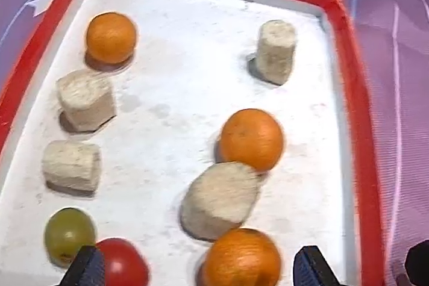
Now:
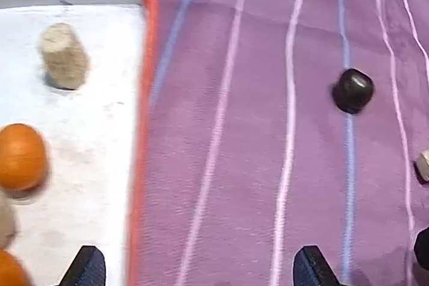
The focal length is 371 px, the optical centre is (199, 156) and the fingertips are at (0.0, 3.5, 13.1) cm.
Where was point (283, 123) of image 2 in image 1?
out of view
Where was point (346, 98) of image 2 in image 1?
out of view
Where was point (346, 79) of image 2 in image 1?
out of view
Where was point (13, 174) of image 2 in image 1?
[262, 158]
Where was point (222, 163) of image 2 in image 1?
[405, 169]
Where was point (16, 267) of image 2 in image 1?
[276, 252]
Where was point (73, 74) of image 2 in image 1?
[286, 70]
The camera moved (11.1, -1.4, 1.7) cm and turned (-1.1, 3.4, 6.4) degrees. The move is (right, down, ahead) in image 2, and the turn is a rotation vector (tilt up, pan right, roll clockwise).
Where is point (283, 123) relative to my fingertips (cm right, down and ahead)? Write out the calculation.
Same point in image 1: out of view, so can't triangulate
Estimated depth ≈ 22.8 cm
Right of the camera = (x − centre x) × depth ÷ focal length = (283 − 199) × 22.8 ÷ 371 = 5.2 cm
Down from the camera = (y − centre y) × depth ÷ focal length = (123 − 156) × 22.8 ÷ 371 = -2.0 cm
From the fingertips = (right, down, depth) − fingertips = (5.2, -2.0, 22.8) − (0.0, 3.5, 13.1) = (5.2, -5.5, 9.7) cm
Between the fingers? no
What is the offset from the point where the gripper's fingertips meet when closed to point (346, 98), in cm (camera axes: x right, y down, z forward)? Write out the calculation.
Same point in image 1: out of view, so can't triangulate
Estimated depth ≈ 23.3 cm
Right of the camera ≈ 9.9 cm
Down from the camera ≈ -3.9 cm
From the fingertips = (right, down, depth) − fingertips = (9.9, -3.9, 23.3) − (0.0, 3.5, 13.1) = (9.9, -7.4, 10.2) cm
Between the fingers? no
